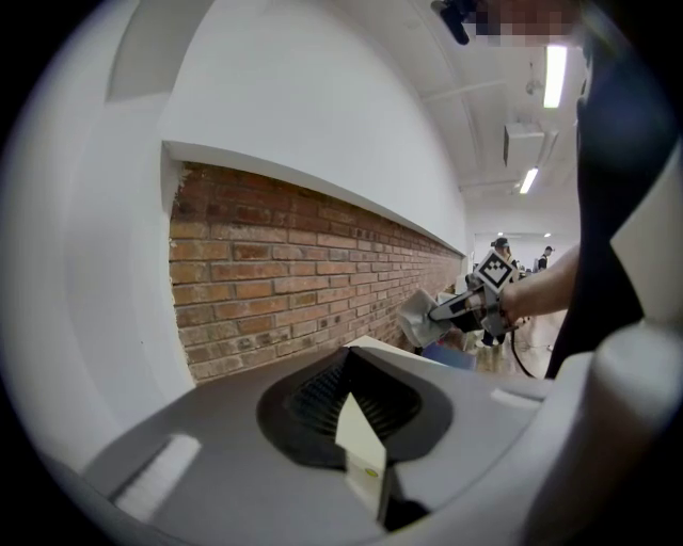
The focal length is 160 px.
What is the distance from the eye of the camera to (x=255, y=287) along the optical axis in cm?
47.2

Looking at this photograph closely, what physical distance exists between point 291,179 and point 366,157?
1.105 feet

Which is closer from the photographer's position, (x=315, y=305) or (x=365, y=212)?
(x=315, y=305)

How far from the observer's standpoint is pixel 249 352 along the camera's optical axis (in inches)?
18.06

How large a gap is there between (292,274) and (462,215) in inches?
157.22

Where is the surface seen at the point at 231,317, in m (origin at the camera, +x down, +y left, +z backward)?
(0.134, 0.336, -0.419)

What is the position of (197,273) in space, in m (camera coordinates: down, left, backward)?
(0.001, 0.396, -0.353)

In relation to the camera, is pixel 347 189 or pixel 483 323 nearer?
pixel 483 323

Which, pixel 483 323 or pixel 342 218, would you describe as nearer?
pixel 483 323

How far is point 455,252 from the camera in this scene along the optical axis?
2931 millimetres

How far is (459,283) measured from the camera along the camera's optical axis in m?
1.896

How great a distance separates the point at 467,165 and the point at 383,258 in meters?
3.271

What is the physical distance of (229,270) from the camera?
41.6 centimetres

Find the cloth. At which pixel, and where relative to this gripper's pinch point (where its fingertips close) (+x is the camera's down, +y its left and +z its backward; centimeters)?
(418,315), offset (3.9, -15.8, -21.6)

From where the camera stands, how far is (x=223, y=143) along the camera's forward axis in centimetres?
24.3

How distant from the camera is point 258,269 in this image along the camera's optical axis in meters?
0.476

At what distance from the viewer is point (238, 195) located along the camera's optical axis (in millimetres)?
409

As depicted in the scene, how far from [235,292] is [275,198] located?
33.1cm
